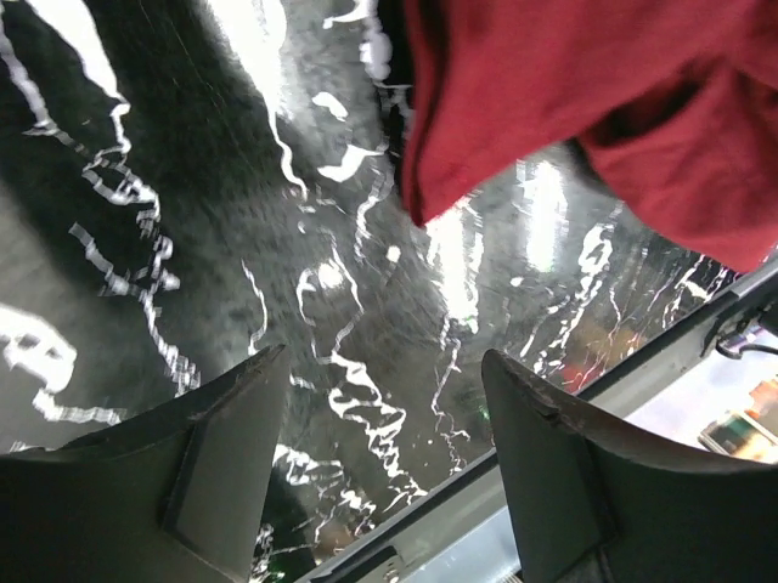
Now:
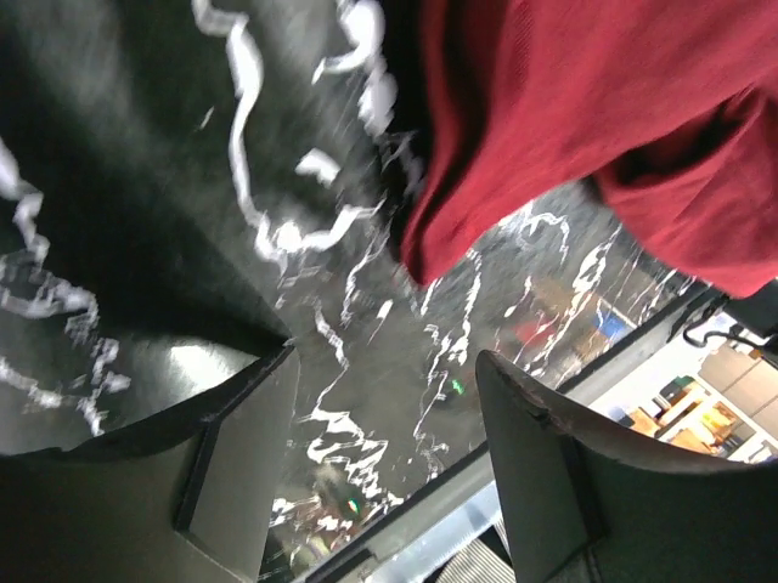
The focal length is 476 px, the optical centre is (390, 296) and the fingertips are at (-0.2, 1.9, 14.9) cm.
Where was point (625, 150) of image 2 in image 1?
[601, 112]
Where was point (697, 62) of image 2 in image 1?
[654, 23]
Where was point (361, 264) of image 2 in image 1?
[370, 204]
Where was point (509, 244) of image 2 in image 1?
[507, 206]
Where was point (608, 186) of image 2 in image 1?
[593, 150]
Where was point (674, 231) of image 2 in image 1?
[663, 199]
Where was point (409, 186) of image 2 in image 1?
[407, 133]
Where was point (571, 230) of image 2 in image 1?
[569, 202]
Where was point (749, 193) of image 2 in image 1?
[733, 163]
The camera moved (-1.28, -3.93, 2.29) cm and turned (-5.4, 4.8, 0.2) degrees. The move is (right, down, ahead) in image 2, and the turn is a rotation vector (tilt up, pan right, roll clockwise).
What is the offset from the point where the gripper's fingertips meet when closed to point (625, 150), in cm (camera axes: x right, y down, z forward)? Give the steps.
In image 1: (601, 112)
Lens distortion: small
Corrected for the turn = (601, 112) rotated by (5.4, -4.8, -0.2) degrees = (562, 65)
Disparity in y = 65 − 150 = -85 px
Pixels from centre = 65 − 296 = -231 px
Depth = (focal length × move down − pixels from centre × move ahead) ÷ disparity = (476 × (-3.93) − (-231) × 2.29) ÷ (-85) = (-1870.68 − (-528.99)) ÷ (-85) = -1341.69 ÷ (-85) = 15.8 cm
Right of the camera = (x − centre x) × depth ÷ focal length = (625 − 390) × 15.8 ÷ 476 = 7.8 cm
Down from the camera = (y − centre y) × depth ÷ focal length = (150 − 296) × 15.8 ÷ 476 = -4.8 cm
Offset = (right, down, depth) − fingertips = (7.8, -4.8, 15.8) − (-0.2, 1.9, 14.9) = (8.0, -6.7, 0.9) cm
Between the fingers? no
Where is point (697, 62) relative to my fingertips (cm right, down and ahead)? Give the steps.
In image 1: (654, 23)
Lens distortion: small
Corrected for the turn = (654, 23) rotated by (5.4, -4.8, -0.2) degrees = (617, -27)
Disparity in y = -27 − 62 = -89 px
Pixels from centre = -27 − 296 = -323 px
Depth = (focal length × move down − pixels from centre × move ahead) ÷ disparity = (476 × (-3.93) − (-323) × 2.29) ÷ (-89) = (-1870.68 − (-739.67)) ÷ (-89) = -1131.01 ÷ (-89) = 12.7 cm
Right of the camera = (x − centre x) × depth ÷ focal length = (697 − 390) × 12.7 ÷ 476 = 8.2 cm
Down from the camera = (y − centre y) × depth ÷ focal length = (62 − 296) × 12.7 ÷ 476 = -6.2 cm
Offset = (right, down, depth) − fingertips = (8.2, -6.2, 12.7) − (-0.2, 1.9, 14.9) = (8.4, -8.1, -2.2) cm
Between the fingers? no
